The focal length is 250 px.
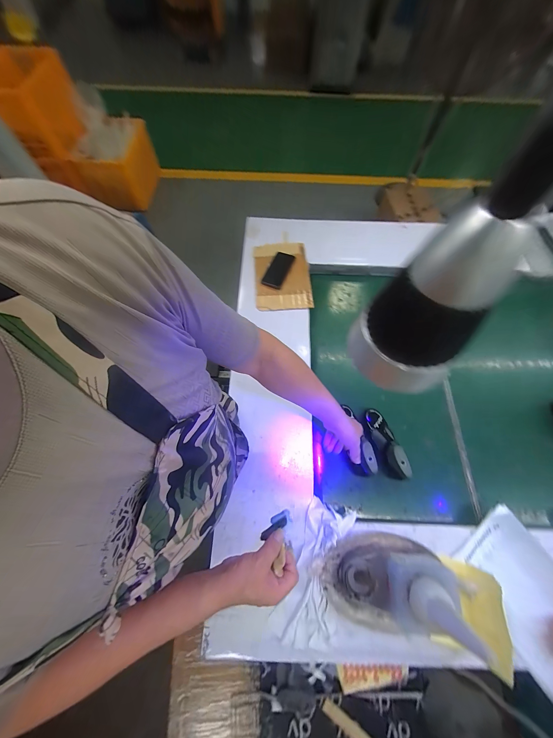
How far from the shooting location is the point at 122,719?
105.6 cm

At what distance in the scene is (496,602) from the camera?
0.500 m

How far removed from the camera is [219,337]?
1.025 feet

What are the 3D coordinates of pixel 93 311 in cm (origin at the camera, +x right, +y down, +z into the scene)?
(-13.3, -4.2, 17.9)

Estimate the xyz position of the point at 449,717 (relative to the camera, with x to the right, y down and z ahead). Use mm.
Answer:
(759, 1532, 1084)

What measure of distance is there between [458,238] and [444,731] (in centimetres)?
200.6

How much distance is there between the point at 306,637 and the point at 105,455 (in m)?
0.645

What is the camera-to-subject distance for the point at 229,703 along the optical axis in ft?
2.049

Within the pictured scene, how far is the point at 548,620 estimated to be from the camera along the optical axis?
0.543 metres

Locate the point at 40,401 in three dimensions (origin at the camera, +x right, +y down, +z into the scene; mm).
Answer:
(-141, 19, 147)

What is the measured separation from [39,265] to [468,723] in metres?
2.046

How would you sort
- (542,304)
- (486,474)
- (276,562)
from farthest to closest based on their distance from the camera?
(542,304)
(486,474)
(276,562)

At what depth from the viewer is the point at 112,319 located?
7.44 inches

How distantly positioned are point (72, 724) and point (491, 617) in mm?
1757

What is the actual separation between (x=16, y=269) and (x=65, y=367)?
6.5 cm

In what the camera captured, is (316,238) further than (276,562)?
Yes

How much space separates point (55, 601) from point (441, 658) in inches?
29.96

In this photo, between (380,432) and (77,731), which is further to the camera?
(77,731)

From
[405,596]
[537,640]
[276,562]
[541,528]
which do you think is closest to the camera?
[276,562]

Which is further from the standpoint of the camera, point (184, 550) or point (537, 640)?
point (537, 640)

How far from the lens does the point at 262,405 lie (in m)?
0.726

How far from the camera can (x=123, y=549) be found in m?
0.222

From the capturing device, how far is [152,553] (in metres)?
0.247
